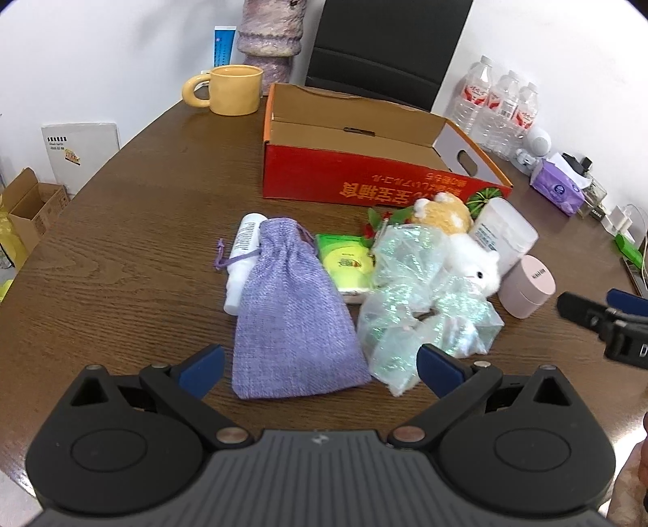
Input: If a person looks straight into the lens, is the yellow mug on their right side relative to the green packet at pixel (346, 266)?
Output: Yes
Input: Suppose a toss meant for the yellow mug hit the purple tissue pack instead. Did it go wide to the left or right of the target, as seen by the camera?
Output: Right
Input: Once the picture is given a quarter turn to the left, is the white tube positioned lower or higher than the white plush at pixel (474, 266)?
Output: Lower
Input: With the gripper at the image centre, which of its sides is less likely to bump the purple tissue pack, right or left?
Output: Left
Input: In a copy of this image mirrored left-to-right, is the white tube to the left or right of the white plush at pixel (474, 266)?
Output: Right
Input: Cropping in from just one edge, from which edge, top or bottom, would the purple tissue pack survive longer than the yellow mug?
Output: Top
